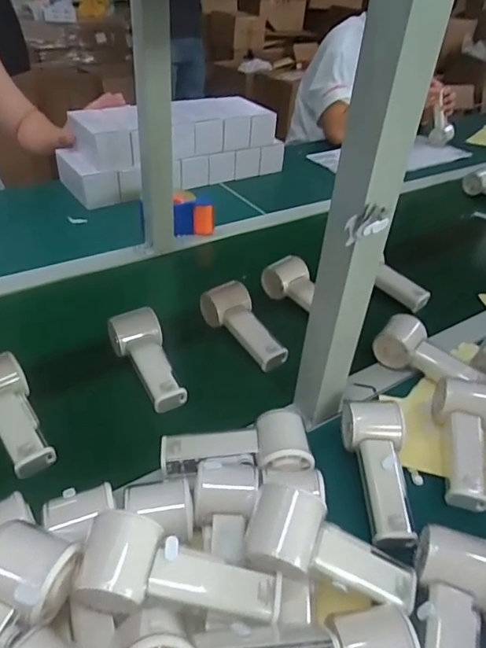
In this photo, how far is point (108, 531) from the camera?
0.357 metres

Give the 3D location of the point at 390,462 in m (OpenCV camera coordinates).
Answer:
(0.151, 0.142, 0.486)

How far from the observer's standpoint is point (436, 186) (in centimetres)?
122.7

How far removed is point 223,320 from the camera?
0.670m

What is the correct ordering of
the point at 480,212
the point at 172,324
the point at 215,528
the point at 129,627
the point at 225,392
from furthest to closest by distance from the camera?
the point at 480,212 > the point at 172,324 > the point at 225,392 > the point at 215,528 > the point at 129,627

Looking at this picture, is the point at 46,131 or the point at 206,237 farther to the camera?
the point at 46,131

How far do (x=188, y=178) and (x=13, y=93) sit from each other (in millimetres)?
518

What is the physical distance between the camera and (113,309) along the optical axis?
2.932 ft

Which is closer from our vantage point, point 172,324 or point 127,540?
point 127,540

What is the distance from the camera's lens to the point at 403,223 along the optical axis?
1.344 meters

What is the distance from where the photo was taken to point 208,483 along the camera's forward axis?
43.1cm

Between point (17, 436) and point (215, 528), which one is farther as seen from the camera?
point (17, 436)

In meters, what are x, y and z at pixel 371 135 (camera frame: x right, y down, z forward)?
(0.097, -0.142, 0.356)

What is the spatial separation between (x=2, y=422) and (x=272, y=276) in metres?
0.424

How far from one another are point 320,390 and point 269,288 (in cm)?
27.3

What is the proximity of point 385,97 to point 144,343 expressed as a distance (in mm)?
393

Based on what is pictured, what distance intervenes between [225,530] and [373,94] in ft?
1.222

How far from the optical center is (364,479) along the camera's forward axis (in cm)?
49.1

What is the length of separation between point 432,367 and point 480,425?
0.111 m

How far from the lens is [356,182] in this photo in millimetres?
384

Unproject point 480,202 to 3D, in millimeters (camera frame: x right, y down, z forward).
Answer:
(584, -298, 1162)

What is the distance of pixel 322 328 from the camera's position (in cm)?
48.4

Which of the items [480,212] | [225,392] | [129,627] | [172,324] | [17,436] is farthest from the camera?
[480,212]
